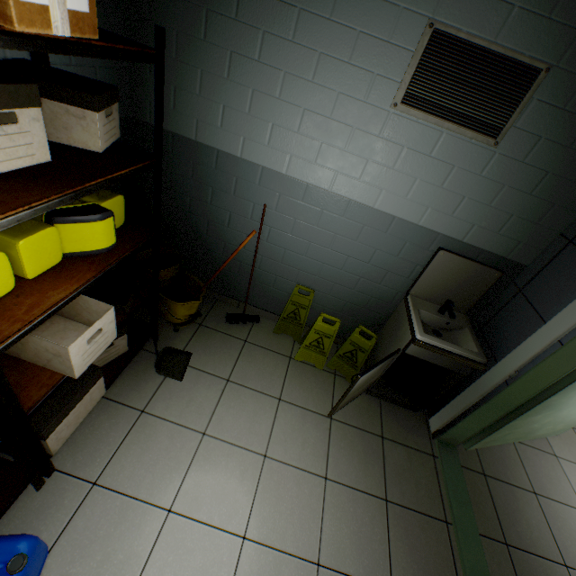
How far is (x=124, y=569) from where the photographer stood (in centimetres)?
158

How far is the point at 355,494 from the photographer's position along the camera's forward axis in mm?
2199

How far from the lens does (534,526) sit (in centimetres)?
241

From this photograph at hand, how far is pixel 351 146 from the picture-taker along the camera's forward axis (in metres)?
2.19

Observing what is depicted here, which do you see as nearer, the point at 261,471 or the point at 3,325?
the point at 3,325

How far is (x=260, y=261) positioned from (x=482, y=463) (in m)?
2.89

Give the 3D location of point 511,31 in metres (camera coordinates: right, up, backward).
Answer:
(1.31, 1.51, -1.69)

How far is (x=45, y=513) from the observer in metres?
1.65

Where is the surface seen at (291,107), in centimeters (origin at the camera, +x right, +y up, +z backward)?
(2, 134, -213)

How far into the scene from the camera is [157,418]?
2.21 meters

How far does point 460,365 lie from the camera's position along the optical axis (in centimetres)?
242

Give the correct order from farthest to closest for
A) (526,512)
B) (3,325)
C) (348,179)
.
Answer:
(526,512) → (348,179) → (3,325)

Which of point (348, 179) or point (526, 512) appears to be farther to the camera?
point (526, 512)

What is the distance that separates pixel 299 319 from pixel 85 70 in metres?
2.59

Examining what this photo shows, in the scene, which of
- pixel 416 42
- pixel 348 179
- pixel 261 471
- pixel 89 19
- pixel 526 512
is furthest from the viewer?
pixel 526 512

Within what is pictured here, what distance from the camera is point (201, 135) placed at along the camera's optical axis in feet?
7.78

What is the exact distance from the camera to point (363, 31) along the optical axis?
5.96ft

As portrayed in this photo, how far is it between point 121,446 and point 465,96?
10.8 ft

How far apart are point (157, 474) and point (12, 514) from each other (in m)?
0.74

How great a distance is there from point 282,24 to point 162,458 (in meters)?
3.03

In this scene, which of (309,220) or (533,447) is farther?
(533,447)

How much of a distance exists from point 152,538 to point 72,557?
39 cm

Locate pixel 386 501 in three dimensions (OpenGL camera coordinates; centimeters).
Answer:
(76, -165, -222)
